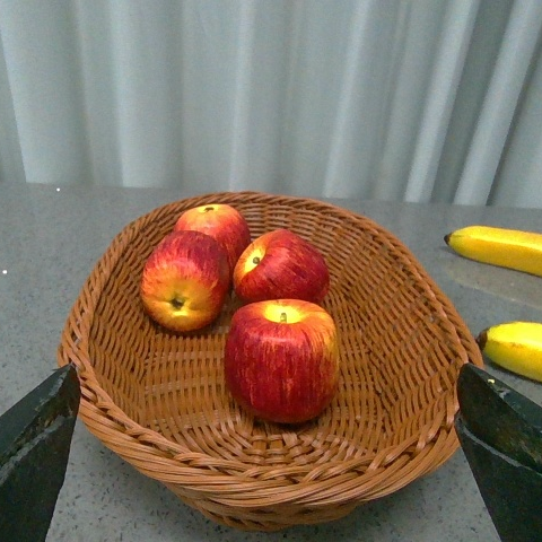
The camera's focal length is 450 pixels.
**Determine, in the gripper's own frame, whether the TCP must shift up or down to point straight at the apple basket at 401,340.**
Down.

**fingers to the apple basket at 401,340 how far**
23.3 cm.

